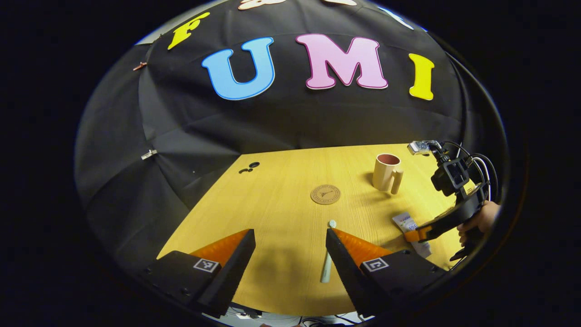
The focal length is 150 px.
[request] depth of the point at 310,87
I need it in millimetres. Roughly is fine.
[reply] 492 millimetres.
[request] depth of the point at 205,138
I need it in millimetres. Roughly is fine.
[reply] 646 millimetres.
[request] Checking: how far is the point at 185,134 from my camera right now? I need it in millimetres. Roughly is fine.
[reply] 600 millimetres.
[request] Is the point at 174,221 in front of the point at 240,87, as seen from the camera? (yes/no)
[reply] No.
